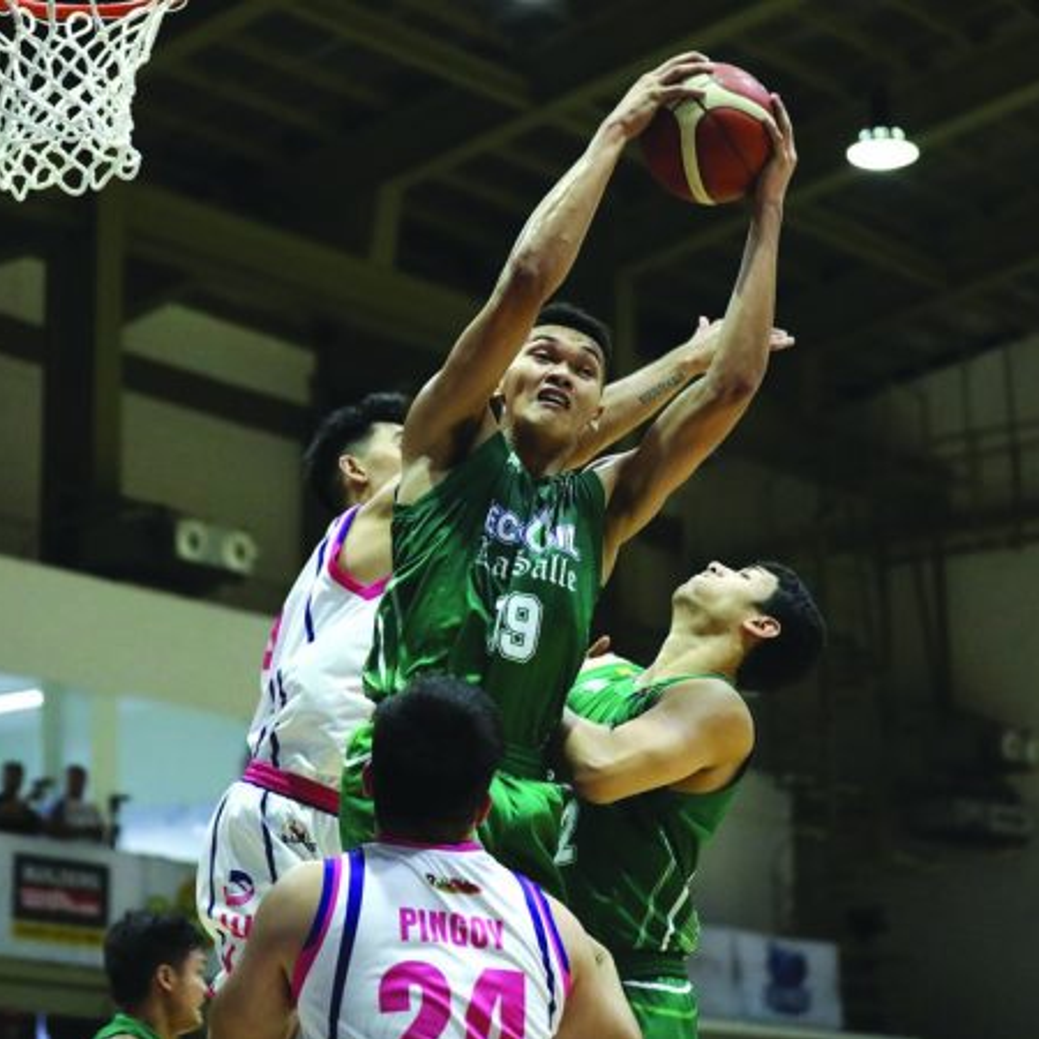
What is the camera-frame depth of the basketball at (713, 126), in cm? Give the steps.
Edge pixels: (760, 81), (671, 193)
Physical size across the line of sight ≈ 31.8 cm
Size in pixels = √((760 − 671)² + (193 − 81)²) = 143 px
Focal length ≈ 2640 px
Distance from the camera = focal length × physical size ÷ size in pixels = 2640 × 31.8 ÷ 143 = 587.1 cm
